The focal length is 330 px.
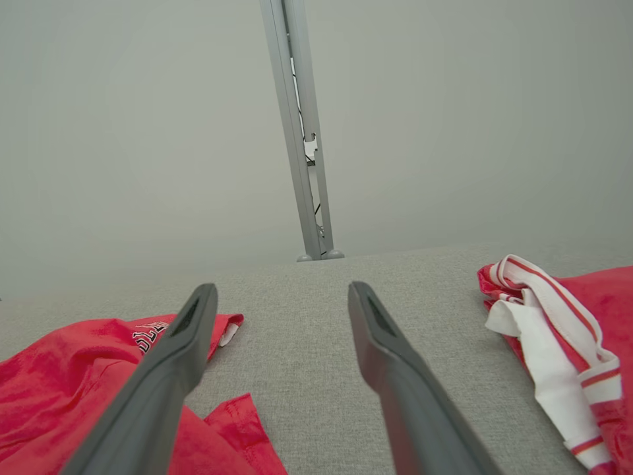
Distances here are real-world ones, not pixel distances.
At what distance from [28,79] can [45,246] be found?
0.412 meters

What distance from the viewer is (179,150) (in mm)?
679

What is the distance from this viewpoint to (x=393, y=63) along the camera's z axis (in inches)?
24.16

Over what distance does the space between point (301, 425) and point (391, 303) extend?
159 millimetres

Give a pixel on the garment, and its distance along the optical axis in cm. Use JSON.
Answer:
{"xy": [41, 383], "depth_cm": 26.7}

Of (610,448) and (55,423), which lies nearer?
(610,448)

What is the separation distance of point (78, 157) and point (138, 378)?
32.63 inches

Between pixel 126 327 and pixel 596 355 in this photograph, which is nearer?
pixel 596 355

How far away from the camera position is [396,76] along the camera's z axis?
622 mm

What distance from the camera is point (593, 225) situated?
712mm

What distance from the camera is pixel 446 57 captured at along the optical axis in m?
0.602

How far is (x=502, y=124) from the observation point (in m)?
0.643

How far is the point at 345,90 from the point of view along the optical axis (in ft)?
2.092

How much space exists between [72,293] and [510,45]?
0.855 metres

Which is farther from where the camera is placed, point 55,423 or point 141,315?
point 141,315

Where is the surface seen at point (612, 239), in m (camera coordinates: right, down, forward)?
(0.377, 0.002, 0.447)

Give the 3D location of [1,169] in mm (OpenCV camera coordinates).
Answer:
(-771, -167, 692)

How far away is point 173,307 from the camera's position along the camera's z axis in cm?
39.0
